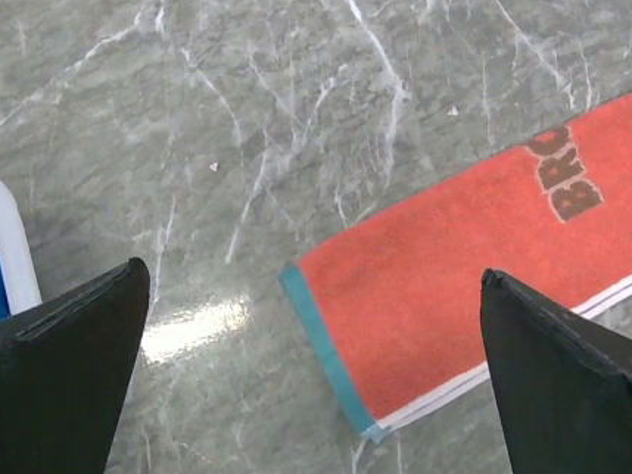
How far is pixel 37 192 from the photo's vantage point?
0.38 m

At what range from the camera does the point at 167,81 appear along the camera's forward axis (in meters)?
0.41

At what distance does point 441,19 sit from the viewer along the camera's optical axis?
436 millimetres

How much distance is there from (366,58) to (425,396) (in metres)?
0.24

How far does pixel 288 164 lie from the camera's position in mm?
402

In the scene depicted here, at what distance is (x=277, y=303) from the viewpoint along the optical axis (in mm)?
382

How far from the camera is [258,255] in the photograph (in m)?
0.39

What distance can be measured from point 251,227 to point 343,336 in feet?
0.31

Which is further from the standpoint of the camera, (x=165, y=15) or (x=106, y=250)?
(x=165, y=15)

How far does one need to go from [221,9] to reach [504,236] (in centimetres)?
26.4

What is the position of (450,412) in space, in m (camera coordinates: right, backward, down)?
(0.087, -0.377, 0.114)

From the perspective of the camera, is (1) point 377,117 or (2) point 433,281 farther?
(1) point 377,117

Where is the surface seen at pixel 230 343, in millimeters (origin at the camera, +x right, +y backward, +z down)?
(-54, -374, 68)

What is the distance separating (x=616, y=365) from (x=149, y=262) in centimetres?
33.3

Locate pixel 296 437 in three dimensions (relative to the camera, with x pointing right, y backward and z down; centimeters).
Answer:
(-1.2, -36.6, 12.5)

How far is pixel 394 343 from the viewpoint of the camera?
1.242 feet

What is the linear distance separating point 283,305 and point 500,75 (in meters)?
0.24

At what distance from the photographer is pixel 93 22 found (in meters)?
0.41

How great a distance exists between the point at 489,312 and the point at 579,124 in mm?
340

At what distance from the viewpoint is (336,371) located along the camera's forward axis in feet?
1.22
